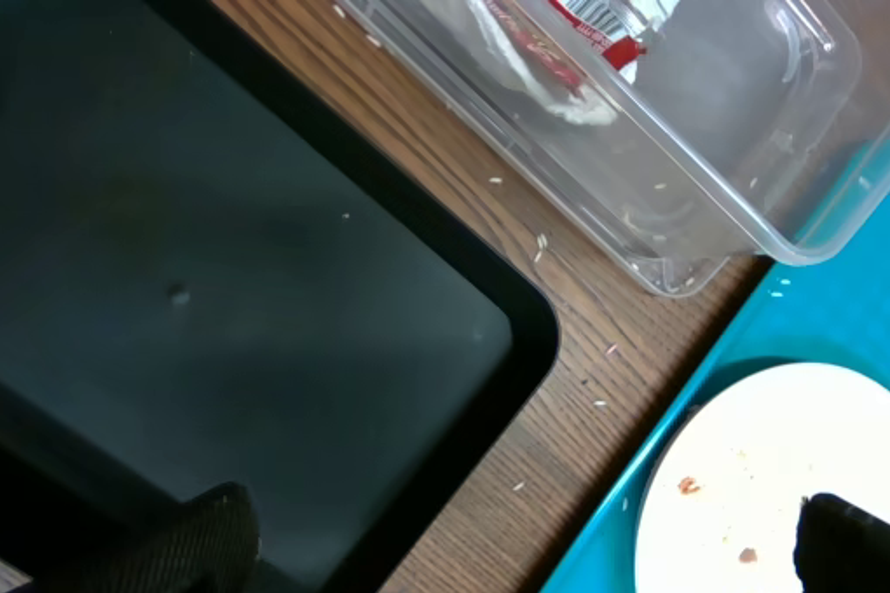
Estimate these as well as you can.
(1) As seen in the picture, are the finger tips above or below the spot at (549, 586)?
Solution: above
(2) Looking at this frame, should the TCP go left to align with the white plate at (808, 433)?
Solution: no
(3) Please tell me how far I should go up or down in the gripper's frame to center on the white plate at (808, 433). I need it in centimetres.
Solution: down: 11.6 cm
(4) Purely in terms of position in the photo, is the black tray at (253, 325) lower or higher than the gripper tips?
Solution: higher
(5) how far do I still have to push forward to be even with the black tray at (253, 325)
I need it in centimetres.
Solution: 14.2 cm
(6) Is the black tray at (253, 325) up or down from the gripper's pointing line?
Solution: down
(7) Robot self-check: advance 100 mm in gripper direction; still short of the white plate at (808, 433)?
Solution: yes
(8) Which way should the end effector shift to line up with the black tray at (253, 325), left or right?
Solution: left
